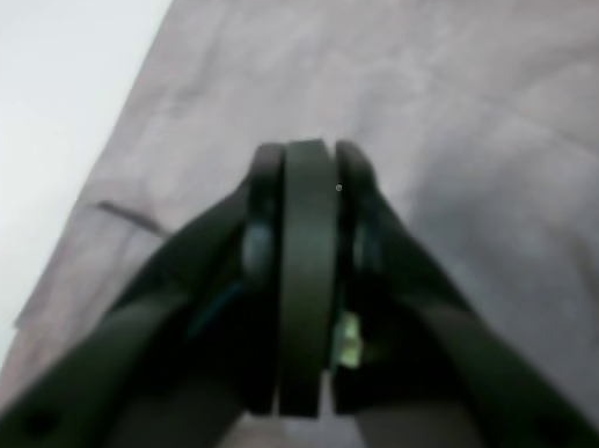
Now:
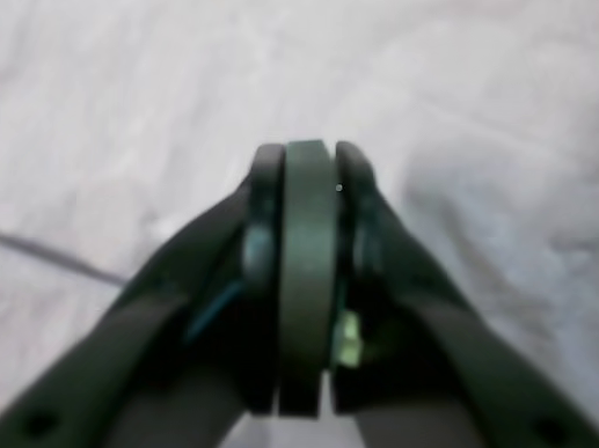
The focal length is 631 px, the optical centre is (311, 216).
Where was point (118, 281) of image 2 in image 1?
hidden
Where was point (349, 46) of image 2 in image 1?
[499, 84]
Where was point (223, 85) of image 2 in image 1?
[381, 113]
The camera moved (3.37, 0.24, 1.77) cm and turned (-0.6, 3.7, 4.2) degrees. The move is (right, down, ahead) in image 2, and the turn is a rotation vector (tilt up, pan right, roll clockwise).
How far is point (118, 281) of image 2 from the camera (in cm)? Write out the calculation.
In image 1: hidden, so can't triangulate
Depth by eye ≈ 18.8 cm
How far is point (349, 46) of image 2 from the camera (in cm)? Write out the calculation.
In image 1: (499, 84)
Lens distortion: small
Corrected for the turn = (499, 84) rotated by (0.6, -3.7, -4.2) degrees = (446, 68)
Shift in x = 446 - 349 = 97 px
Pixels from centre = 446 - 311 = 135 px
Depth = (focal length × move right - pixels from centre × move ahead) / shift = (631 × 3.37 - 135 × 1.77) / 97 = (2126.47 - 238.95) / 97 = 1887.52 / 97 = 19.5 cm
